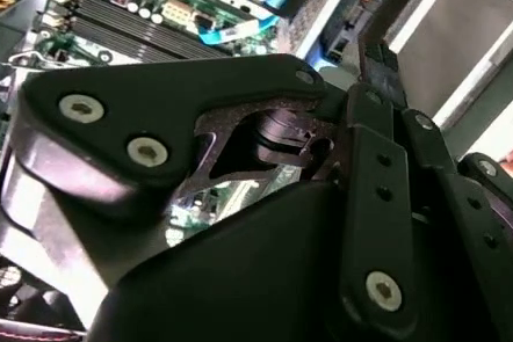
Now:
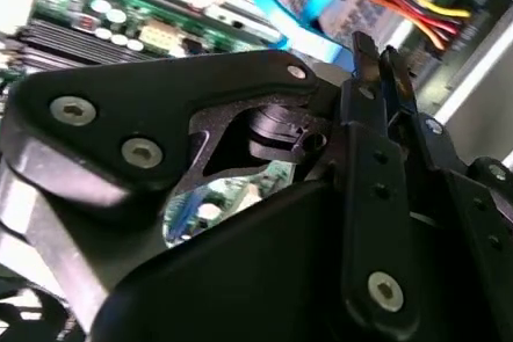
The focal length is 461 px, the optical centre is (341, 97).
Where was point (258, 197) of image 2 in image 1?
hidden
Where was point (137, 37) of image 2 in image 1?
[160, 12]
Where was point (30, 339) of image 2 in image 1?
hidden
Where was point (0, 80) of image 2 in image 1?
[52, 44]
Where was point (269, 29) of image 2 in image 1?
[269, 12]
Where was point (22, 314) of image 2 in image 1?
hidden
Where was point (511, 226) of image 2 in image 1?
on the gripper
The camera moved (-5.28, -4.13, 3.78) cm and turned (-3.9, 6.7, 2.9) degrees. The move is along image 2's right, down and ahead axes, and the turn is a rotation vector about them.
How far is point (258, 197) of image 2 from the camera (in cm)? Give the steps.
Match in image 1: hidden, so can't triangulate
Estimated depth ≈ 39.1 cm
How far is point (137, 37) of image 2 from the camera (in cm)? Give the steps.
Match in image 1: (160, 12)
Lens distortion: small
Without the rotation = (160, 12) rotated by (3.9, -6.7, -2.9) degrees = (86, -15)
Shift in y = -15 − 37 = -52 px
Pixels from centre = -15 − 97 = -112 px
Depth = (focal length × move down − pixels from centre × move ahead) / shift = (461 × (-4.13) − (-112) × 3.78) / (-52) = (-1903.93 − (-423.36)) / (-52) = -1480.57 / (-52) = 28.5 cm
